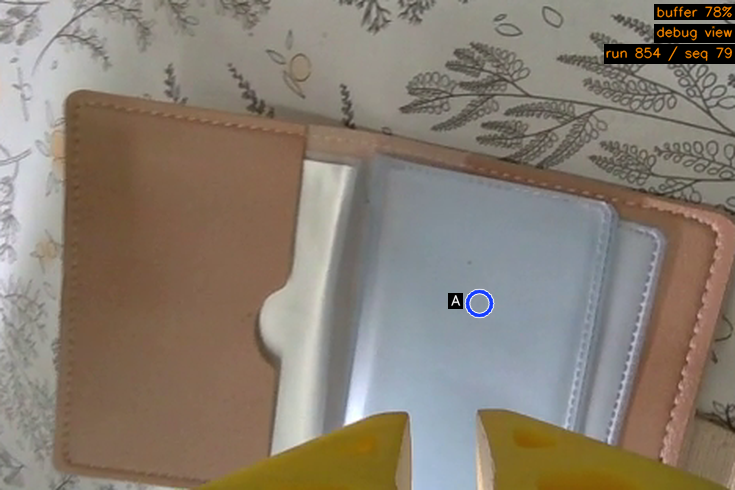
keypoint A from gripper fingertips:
2.0 inches
